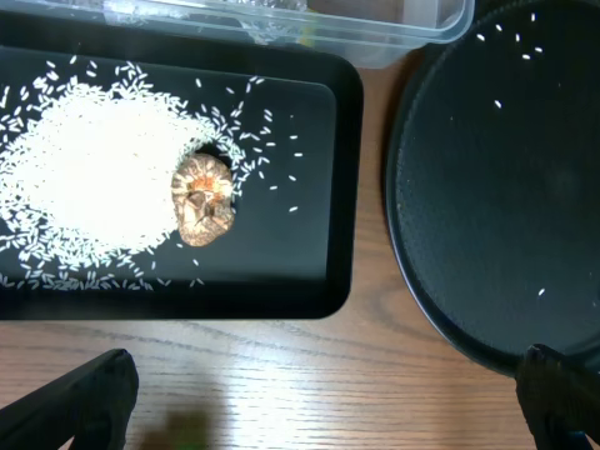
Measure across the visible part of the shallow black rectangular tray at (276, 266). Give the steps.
Actual size ≈ 19.4 cm
Edges: (143, 31), (143, 318)
Size in the image = 318 − 31 = 287 px
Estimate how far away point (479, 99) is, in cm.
34.5
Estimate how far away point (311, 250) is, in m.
0.328
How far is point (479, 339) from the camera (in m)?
0.368
